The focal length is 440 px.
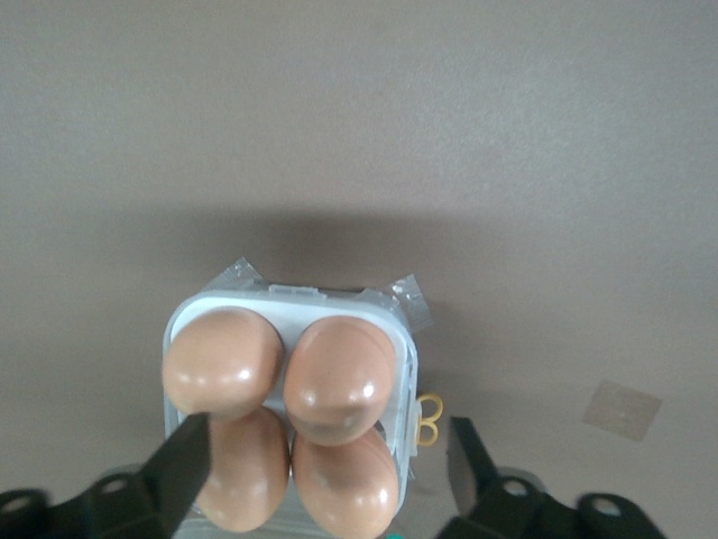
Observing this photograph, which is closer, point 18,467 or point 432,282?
point 432,282

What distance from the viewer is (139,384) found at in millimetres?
221

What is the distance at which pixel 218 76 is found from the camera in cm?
18.9

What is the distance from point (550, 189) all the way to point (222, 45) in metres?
0.154

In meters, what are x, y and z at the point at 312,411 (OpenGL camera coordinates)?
(-0.017, -0.048, -0.148)

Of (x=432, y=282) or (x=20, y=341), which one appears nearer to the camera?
(x=432, y=282)

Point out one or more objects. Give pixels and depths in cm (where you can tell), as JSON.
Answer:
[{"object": "small yellow ring", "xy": [426, 419]}, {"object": "egg", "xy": [339, 376], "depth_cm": 15.1}]

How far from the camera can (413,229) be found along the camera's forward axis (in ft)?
0.632

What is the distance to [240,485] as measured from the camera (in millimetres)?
157

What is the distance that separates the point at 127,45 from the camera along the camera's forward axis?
0.190m

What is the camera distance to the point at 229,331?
0.525 feet

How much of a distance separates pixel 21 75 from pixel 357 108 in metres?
0.156

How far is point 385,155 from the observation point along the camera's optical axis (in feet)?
0.617

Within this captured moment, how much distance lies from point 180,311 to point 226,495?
0.072 m

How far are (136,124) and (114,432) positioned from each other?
6.24 inches

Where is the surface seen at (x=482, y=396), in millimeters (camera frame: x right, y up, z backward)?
(57, -59, -203)

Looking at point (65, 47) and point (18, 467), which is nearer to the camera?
point (65, 47)

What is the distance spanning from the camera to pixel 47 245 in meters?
0.212
